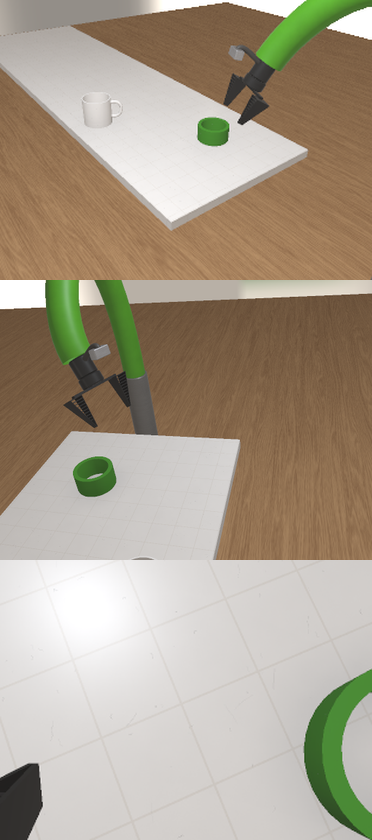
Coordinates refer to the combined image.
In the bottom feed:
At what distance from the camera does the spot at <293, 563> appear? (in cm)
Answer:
30.2
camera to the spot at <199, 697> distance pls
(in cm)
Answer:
29.5
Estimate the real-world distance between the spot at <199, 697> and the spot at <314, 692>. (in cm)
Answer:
7.2
